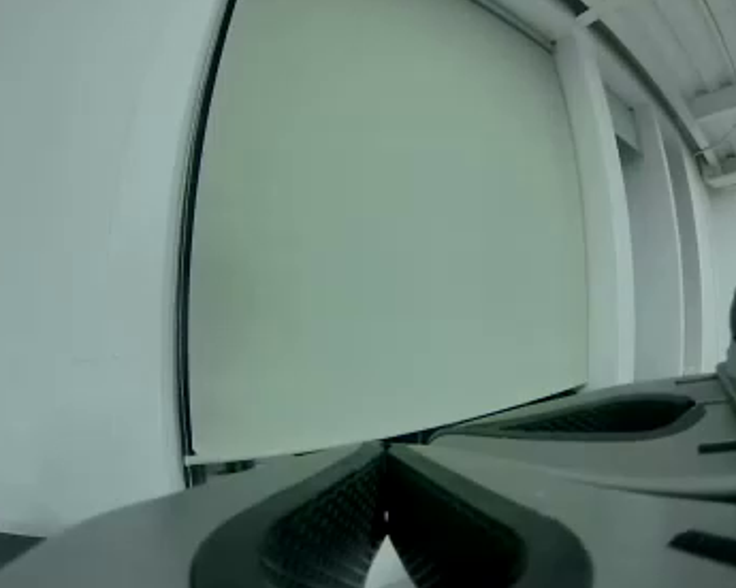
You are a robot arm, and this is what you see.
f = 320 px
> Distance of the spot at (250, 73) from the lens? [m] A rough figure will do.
0.65 meters from the camera.
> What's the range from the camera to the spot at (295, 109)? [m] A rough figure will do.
Looks like 0.69 meters.
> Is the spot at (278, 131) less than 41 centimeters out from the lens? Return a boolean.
False
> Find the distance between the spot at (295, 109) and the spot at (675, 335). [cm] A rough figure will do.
I'd say 207 centimeters.
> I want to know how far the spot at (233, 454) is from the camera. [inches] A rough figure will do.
The depth is 24 inches.
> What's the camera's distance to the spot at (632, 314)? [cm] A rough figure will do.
The camera is 109 centimeters from the spot at (632, 314).
